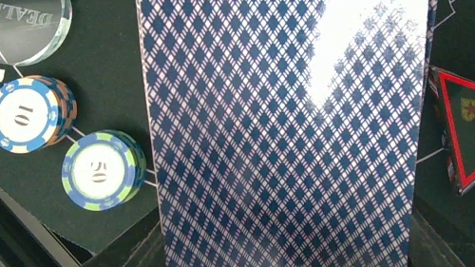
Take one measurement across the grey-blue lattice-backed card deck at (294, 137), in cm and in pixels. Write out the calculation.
Physical size ≈ 5.2 cm
Endpoints: (151, 134), (417, 140)
Size in the image = √((417 − 151)² + (140 − 134)²) = 266 px
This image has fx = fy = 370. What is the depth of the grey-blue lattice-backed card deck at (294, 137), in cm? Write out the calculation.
Depth = focal length × physical size / size in the image = 370 × 5.2 / 266 = 7.2 cm
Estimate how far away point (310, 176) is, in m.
0.08
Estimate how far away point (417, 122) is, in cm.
7.2
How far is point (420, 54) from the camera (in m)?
0.07
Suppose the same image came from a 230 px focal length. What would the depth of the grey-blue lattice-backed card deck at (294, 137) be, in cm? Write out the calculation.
Depth = focal length × physical size / size in the image = 230 × 5.2 / 266 = 4.5 cm
